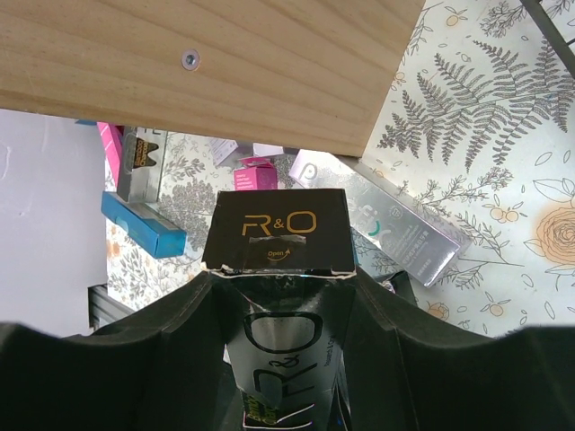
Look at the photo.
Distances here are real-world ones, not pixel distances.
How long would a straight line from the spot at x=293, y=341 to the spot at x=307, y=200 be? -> about 0.05 metres
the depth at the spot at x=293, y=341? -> about 0.12 metres
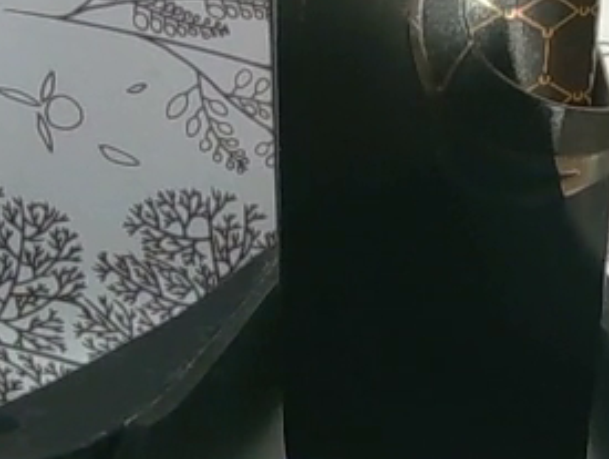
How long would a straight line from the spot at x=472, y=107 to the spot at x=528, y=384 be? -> about 0.04 metres
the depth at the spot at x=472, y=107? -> about 0.10 metres
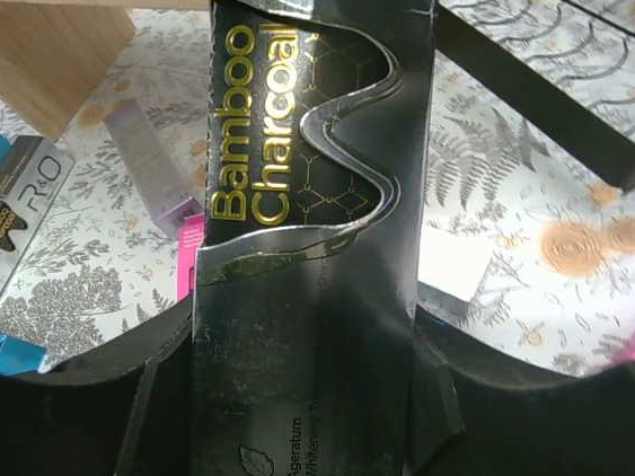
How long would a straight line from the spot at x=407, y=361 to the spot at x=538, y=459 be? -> about 0.04 metres
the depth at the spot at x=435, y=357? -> about 0.08 metres
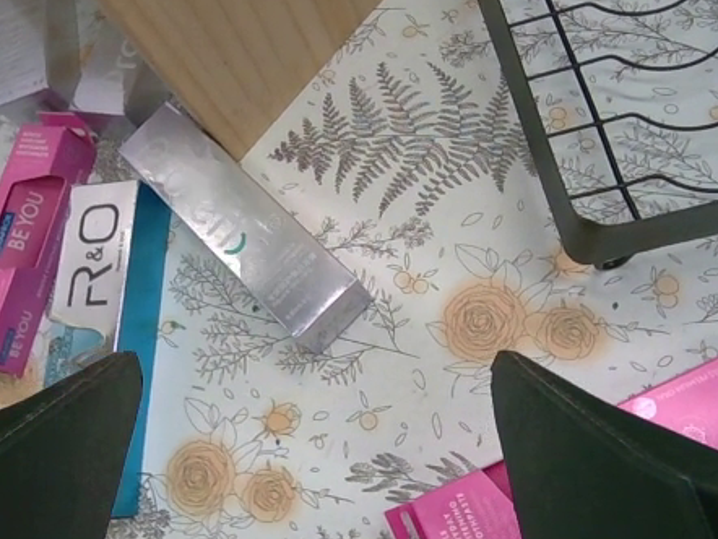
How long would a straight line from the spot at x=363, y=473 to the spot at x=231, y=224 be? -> about 0.15 metres
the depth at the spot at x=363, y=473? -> about 0.32 metres
